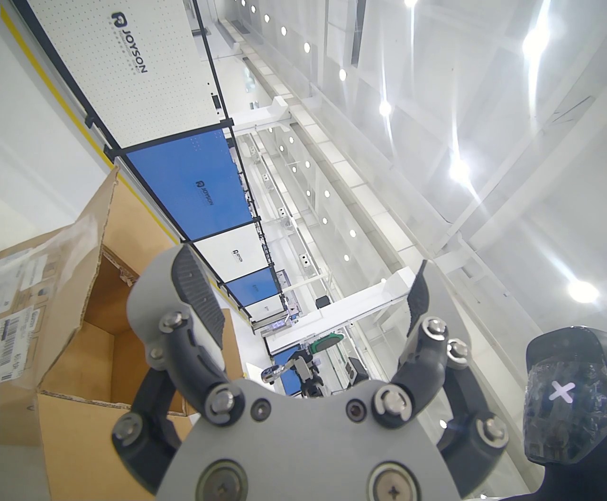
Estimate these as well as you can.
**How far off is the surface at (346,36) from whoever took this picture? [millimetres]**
Estimated at 5164 mm.

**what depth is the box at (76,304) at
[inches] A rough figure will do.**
I'd say 6 in.

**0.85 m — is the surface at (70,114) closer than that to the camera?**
no

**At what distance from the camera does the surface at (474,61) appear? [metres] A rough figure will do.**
About 3.32 m from the camera.

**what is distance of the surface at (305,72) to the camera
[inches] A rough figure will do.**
The surface at (305,72) sits about 284 in away.

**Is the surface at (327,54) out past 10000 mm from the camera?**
no

